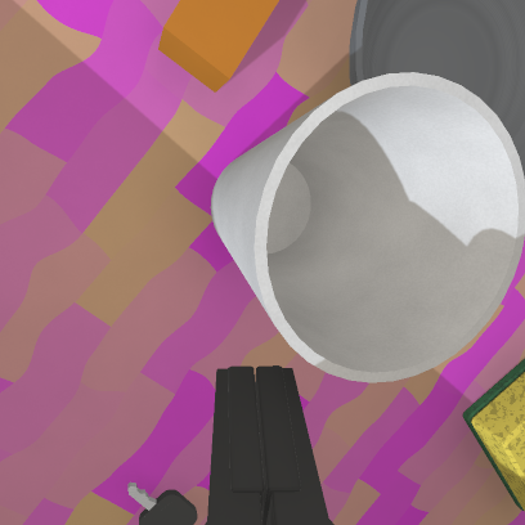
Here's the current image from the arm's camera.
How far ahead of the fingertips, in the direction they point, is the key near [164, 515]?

Around 1.2 centimetres.

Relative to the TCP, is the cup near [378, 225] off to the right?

Yes.

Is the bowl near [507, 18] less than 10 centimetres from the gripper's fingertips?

No.

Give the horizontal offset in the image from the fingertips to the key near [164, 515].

4.2 centimetres left.

